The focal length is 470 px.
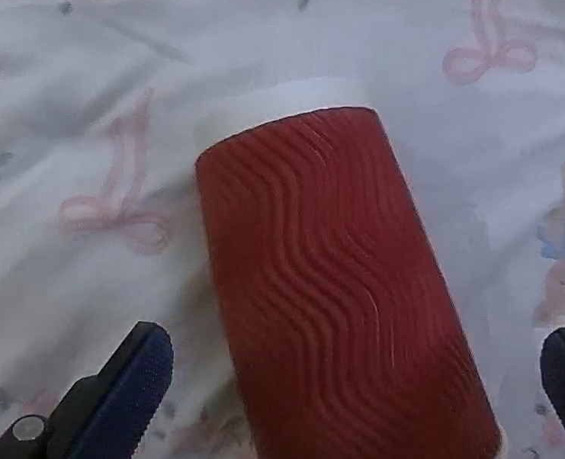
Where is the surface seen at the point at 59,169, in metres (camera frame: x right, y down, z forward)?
(-0.089, -0.022, 0.171)

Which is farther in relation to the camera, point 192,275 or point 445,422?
point 192,275

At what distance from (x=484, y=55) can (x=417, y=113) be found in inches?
1.60

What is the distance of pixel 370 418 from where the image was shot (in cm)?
11.5

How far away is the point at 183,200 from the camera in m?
0.17

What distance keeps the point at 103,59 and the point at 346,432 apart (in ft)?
0.51

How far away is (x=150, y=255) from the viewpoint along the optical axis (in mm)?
174

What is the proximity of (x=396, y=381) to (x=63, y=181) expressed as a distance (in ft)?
0.46

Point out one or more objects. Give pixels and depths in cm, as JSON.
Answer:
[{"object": "red ribbed cup", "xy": [338, 306], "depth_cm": 12.2}]

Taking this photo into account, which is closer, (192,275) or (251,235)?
(251,235)

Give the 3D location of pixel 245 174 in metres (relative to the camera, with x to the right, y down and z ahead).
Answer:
(-0.010, -0.015, 0.129)

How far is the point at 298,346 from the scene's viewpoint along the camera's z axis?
123 millimetres

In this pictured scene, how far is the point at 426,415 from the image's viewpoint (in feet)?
0.38

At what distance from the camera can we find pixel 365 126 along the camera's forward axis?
0.444ft

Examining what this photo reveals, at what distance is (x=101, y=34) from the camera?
6.51 inches

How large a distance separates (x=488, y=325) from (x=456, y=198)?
5.7 cm

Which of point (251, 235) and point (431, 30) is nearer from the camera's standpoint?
point (251, 235)

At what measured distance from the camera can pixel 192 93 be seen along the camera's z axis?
0.17 meters
